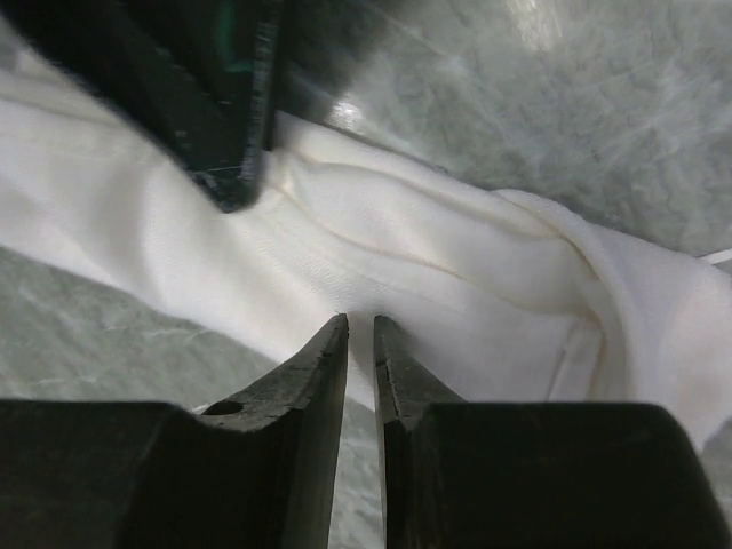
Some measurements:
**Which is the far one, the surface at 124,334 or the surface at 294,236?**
surface at 124,334

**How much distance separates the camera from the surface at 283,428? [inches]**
2.4

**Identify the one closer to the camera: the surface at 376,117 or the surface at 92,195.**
surface at 376,117

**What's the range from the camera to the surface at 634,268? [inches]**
5.1

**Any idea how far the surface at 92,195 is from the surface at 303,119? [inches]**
3.4

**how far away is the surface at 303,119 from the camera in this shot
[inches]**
5.8

